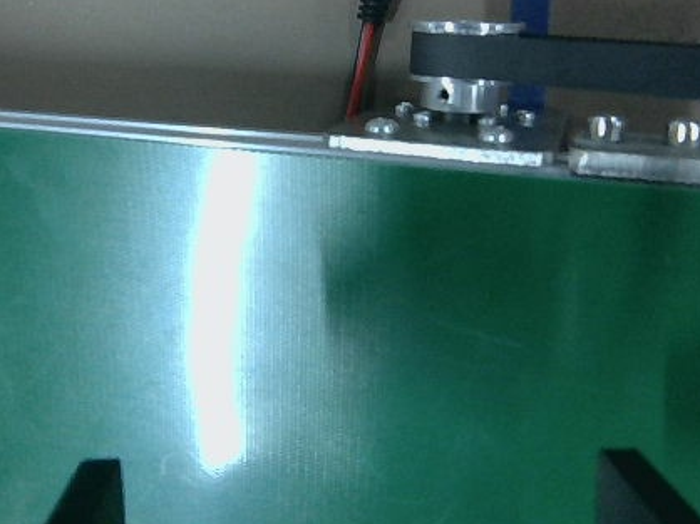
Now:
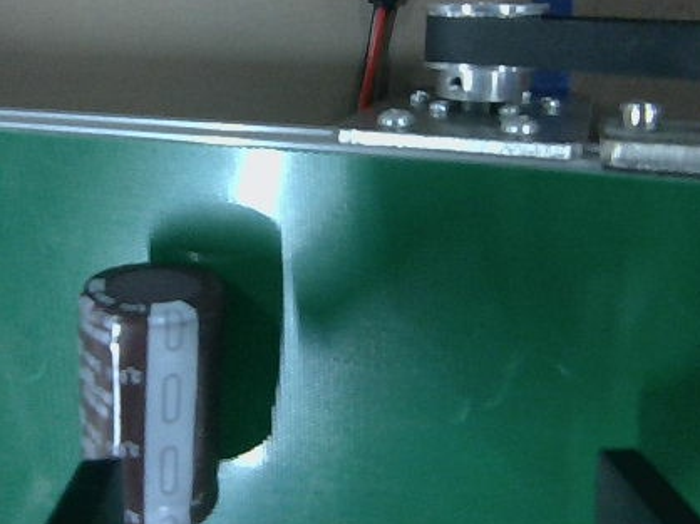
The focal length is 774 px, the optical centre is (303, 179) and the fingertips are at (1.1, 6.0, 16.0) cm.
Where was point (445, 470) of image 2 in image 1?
[422, 451]
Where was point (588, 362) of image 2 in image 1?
[553, 347]
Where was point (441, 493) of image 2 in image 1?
[419, 472]
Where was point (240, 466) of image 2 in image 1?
[227, 455]
